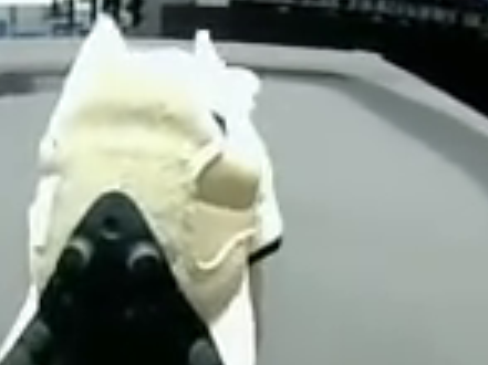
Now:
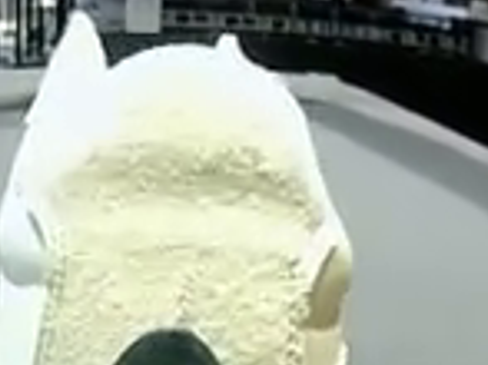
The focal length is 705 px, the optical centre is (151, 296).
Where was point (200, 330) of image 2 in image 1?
[136, 208]
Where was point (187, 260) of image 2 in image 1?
[131, 172]
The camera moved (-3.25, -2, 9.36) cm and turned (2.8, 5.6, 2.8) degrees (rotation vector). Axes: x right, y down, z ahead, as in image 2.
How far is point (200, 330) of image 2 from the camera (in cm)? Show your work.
Match in image 1: (136, 208)
Lens distortion: small
Corrected for the turn = (136, 208) rotated by (-2.8, -5.6, -2.8) degrees = (63, 245)
Shift in x = 63 - 200 = -137 px
Pixels from centre = 63 - 151 = -88 px
Depth = (focal length · move right - pixels from centre · move ahead) / shift = (705 · (-3.25) - (-88) · 9.36) / (-137) = (-2291.25 - (-823.68)) / (-137) = -1467.57 / (-137) = 10.7 cm
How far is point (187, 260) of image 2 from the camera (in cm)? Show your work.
Match in image 1: (131, 172)
Lens distortion: small
Corrected for the turn = (131, 172) rotated by (-2.8, -5.6, -2.8) degrees = (57, 209)
Shift in x = 57 - 187 = -130 px
Pixels from centre = 57 - 151 = -94 px
Depth = (focal length · move right - pixels from centre · move ahead) / shift = (705 · (-3.25) - (-94) · 9.36) / (-130) = (-2291.25 - (-879.84)) / (-130) = -1411.41 / (-130) = 10.9 cm
